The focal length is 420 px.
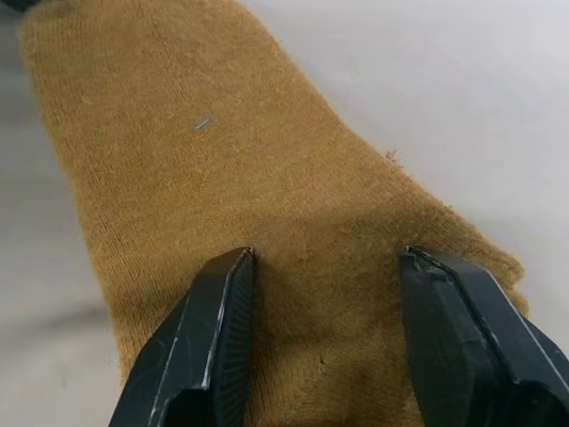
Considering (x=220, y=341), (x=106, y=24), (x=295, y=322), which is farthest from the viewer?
(x=106, y=24)

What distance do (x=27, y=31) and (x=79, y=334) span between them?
0.094 m

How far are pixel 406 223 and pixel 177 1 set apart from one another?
0.094m

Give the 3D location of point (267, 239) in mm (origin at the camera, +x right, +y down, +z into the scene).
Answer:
(-4, 6, 100)

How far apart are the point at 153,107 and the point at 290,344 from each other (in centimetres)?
7.2

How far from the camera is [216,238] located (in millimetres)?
100

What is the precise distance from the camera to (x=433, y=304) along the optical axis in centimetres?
7.2

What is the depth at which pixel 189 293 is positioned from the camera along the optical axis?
0.073 metres

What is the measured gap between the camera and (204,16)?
0.413 feet

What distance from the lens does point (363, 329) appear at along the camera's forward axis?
0.299 ft

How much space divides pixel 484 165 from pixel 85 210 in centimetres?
11.5

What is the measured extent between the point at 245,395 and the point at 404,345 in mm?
36

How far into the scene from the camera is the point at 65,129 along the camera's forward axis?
112 mm

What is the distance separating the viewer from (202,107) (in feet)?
0.380

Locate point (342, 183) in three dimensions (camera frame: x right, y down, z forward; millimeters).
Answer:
(14, -7, 104)

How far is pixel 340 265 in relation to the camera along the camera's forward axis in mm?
96

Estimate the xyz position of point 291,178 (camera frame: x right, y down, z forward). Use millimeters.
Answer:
(2, -9, 106)

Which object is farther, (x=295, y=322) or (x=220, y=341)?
(x=295, y=322)

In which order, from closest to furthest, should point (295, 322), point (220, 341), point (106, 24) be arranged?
point (220, 341), point (295, 322), point (106, 24)

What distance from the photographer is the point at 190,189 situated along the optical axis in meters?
0.106

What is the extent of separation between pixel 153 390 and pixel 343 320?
4.6cm

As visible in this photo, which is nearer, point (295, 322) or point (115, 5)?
point (295, 322)

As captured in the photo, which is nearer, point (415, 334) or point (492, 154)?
point (415, 334)
